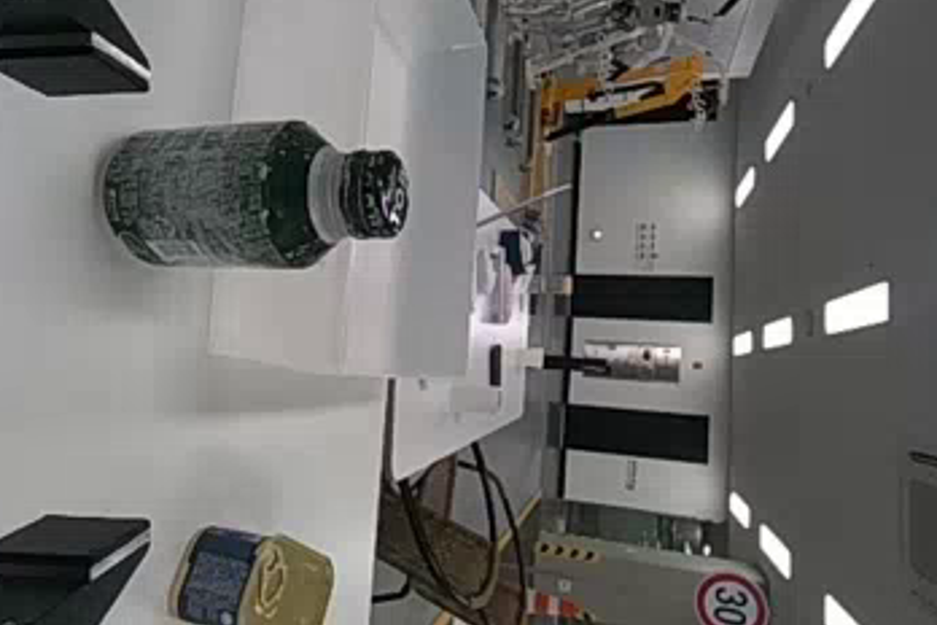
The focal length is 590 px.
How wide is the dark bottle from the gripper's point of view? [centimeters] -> 5.9 cm.
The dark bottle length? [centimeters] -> 13.8 cm.
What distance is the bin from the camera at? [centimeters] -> 31.8 cm.
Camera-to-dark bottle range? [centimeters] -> 24.2 cm.
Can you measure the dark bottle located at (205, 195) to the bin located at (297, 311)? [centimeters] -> 9.3 cm.
